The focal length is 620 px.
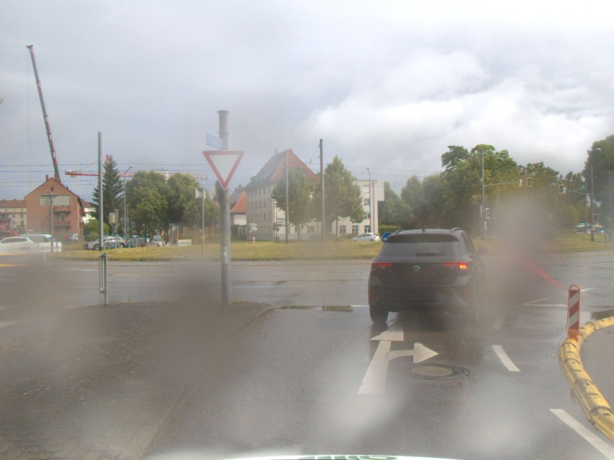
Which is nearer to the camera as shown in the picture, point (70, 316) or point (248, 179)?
point (70, 316)

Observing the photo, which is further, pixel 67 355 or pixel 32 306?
pixel 32 306

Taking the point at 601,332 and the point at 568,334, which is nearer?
the point at 568,334

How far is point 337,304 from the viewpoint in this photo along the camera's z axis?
9.86 metres

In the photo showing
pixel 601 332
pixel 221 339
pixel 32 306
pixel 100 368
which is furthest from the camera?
pixel 32 306

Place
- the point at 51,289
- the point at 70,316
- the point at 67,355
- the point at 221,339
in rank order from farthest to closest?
the point at 51,289, the point at 70,316, the point at 221,339, the point at 67,355

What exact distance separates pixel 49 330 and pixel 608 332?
819cm

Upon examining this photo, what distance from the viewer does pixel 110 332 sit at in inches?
355

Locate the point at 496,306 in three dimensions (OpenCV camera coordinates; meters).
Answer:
(2.73, 1.06, 8.91)

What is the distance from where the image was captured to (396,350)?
8019mm

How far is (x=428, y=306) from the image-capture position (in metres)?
9.43

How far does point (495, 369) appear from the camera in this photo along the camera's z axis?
9.07 meters

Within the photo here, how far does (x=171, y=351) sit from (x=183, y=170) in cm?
564

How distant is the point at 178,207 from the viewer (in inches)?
469

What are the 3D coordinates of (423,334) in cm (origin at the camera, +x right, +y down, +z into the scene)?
(177, 151, 939)

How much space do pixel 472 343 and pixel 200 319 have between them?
4.30 m

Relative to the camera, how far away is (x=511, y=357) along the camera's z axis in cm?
758

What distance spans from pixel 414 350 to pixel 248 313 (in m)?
3.86

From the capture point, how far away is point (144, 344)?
25.8 ft

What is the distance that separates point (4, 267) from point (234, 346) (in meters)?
26.2

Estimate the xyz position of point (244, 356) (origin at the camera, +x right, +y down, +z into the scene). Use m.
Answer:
(-0.78, 1.49, 7.70)

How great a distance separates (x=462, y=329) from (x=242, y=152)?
541 cm

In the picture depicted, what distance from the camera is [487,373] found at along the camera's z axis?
9007 mm
